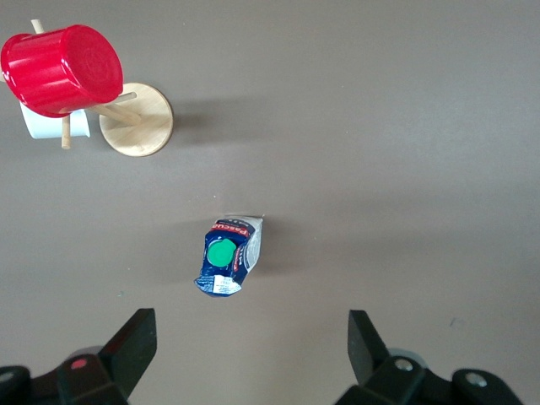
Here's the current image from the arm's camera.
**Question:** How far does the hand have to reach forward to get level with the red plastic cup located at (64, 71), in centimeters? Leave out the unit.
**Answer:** 12.1

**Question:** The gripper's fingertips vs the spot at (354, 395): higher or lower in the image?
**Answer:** higher

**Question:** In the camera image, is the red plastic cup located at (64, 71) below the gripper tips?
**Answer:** no

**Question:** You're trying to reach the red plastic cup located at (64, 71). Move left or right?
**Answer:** left

